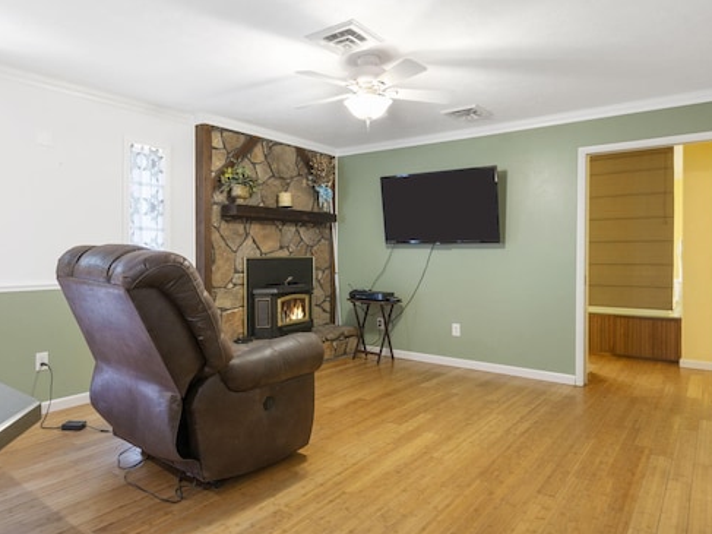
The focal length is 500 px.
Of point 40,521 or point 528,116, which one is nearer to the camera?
point 40,521

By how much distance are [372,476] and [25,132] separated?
10.6 ft

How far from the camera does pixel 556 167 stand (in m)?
4.65

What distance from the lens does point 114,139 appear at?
3.88 metres

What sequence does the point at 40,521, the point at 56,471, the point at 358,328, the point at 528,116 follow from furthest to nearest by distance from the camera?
the point at 358,328 → the point at 528,116 → the point at 56,471 → the point at 40,521

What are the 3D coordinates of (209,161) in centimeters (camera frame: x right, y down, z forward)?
(-134, -97, 448)

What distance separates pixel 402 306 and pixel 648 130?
277 cm

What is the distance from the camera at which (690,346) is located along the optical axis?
532 cm

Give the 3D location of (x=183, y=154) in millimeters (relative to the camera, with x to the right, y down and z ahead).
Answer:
(-1560, -1017, 4391)

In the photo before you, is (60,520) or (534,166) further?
(534,166)

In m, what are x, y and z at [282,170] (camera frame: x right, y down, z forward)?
(-0.79, -1.04, 5.31)

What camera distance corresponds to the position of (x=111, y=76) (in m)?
3.43

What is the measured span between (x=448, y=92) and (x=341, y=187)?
2351mm

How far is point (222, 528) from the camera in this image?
2.07 m

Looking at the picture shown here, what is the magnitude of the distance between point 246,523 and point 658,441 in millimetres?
2600

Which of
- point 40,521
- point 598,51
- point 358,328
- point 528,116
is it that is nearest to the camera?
point 40,521

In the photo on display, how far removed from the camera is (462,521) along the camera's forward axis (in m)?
2.21

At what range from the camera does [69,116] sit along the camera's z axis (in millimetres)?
3577

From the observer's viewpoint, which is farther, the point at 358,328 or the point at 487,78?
the point at 358,328

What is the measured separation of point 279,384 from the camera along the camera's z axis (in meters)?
2.57

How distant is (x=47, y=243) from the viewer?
3.47 meters

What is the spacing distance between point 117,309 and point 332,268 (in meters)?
4.01

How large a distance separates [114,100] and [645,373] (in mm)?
5417
